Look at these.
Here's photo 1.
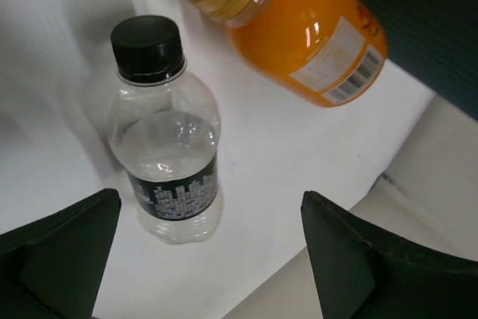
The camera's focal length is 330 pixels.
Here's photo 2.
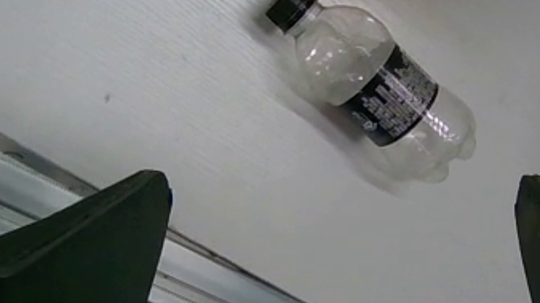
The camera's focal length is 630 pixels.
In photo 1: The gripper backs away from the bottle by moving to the right.
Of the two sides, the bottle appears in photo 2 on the right.
